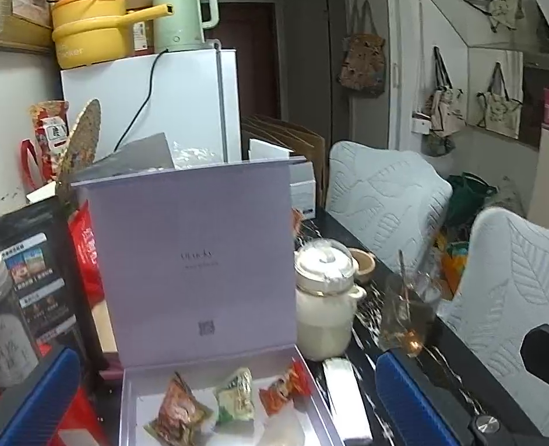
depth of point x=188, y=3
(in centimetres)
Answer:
87.9 cm
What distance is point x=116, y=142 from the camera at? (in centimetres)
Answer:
94.2 cm
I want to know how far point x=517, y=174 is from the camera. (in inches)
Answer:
72.2 in
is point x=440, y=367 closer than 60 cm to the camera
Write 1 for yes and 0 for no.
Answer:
1
